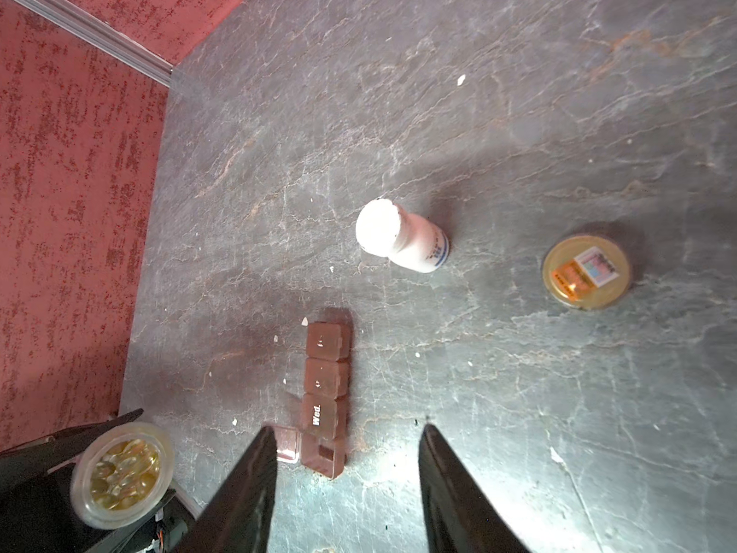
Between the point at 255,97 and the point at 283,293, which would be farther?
the point at 255,97

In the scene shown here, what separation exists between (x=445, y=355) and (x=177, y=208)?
0.538m

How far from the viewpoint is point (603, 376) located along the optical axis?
0.179 meters

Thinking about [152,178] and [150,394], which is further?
[152,178]

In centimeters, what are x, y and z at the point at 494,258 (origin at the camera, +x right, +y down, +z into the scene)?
(8.4, -1.2, 21.7)

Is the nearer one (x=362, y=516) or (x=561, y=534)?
(x=561, y=534)

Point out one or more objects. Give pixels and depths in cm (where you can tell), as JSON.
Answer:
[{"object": "counter", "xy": [623, 430], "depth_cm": 17.2}, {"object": "brown pill box", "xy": [324, 378], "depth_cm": 26.0}, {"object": "clear bottle", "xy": [122, 473]}]

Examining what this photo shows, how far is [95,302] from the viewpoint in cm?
59.8

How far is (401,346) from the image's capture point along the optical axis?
0.819ft

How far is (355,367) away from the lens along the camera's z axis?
0.272 metres

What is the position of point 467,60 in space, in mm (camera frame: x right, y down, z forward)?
(76, -158, 245)

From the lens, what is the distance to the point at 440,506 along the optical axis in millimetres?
78

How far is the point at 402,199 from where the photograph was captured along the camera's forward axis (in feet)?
0.869

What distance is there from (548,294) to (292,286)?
0.767 feet

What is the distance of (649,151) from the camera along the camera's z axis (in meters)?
0.179

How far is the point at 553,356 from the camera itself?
0.631 ft

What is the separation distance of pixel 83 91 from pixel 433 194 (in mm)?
763

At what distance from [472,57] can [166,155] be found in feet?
2.038
